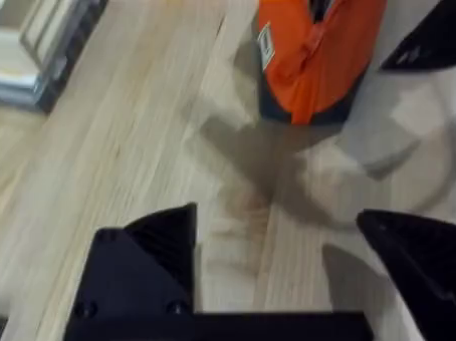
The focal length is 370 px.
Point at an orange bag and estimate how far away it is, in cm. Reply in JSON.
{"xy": [315, 51], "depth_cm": 25.9}
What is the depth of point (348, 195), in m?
0.298
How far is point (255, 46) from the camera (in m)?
0.370
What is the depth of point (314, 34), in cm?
25.3
